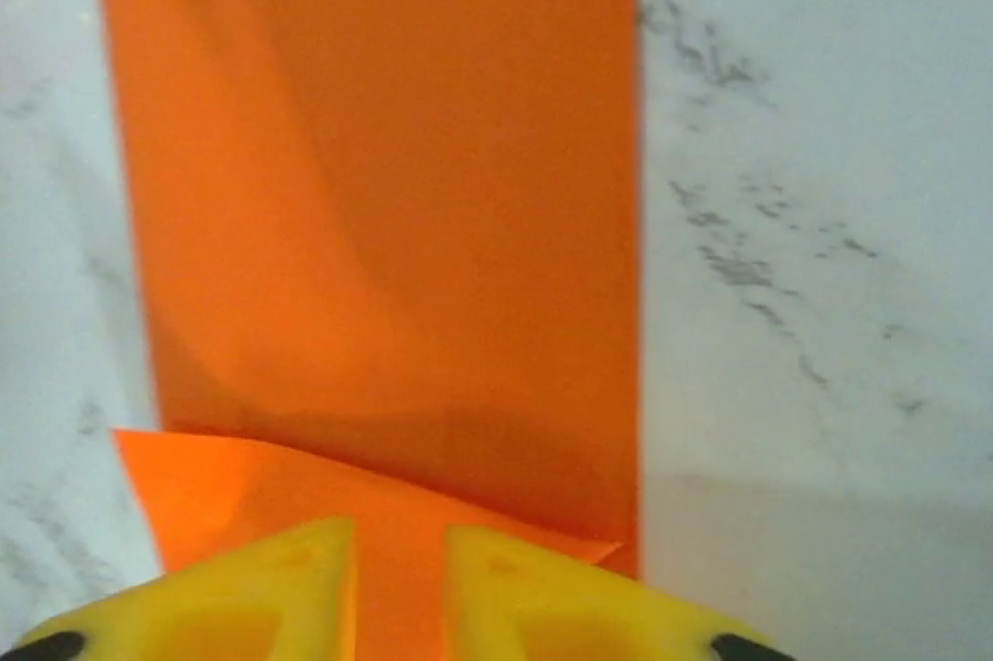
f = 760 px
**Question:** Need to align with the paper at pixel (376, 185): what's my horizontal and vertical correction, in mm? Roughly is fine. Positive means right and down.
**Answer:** -4, -39

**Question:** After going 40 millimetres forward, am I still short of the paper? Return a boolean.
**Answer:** False

